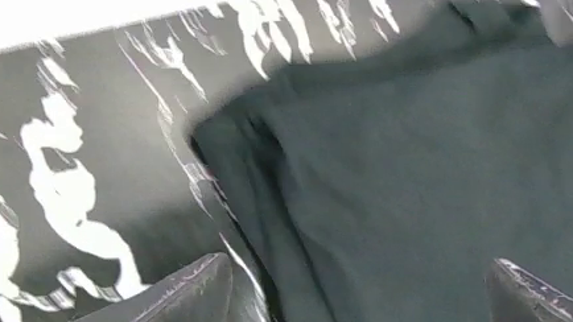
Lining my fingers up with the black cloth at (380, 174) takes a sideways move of 1.0 cm to the right.
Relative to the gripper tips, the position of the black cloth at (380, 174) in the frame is higher.
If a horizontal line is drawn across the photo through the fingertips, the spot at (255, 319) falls below it.
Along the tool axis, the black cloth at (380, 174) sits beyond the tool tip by 11.2 cm.
